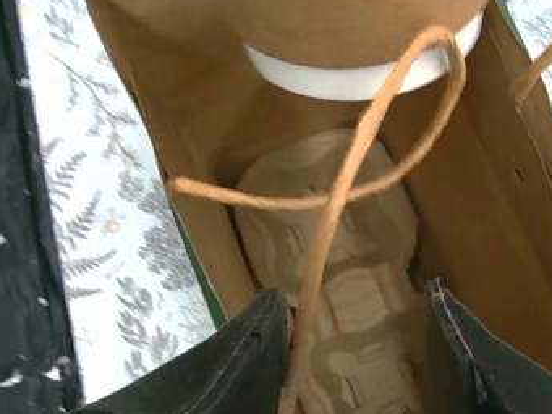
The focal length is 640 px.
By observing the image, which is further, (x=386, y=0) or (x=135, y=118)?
(x=135, y=118)

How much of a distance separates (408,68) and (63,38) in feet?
1.303

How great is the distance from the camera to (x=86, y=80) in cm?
47.0

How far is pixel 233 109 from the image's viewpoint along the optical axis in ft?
1.059

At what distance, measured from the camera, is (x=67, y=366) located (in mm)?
434

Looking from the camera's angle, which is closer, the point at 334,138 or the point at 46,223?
the point at 334,138

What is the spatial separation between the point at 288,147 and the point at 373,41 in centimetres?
28.4

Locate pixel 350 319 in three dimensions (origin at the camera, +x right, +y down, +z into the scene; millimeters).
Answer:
(46, 69, 387)

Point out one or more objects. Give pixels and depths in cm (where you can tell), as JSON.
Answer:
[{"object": "twine handle", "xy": [360, 165]}, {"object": "pulp cup carrier", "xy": [368, 303], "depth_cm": 38.8}]

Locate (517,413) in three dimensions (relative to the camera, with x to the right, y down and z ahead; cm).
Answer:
(2.9, 2.5, 7.3)

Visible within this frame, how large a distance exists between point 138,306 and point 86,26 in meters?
0.205

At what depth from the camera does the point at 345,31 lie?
12.7 cm

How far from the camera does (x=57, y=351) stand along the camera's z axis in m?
0.436

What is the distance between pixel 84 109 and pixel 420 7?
0.379 meters

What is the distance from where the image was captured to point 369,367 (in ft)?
1.250

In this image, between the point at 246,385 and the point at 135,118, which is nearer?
the point at 246,385

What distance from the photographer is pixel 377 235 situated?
0.396 metres

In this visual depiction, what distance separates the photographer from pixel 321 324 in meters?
0.389
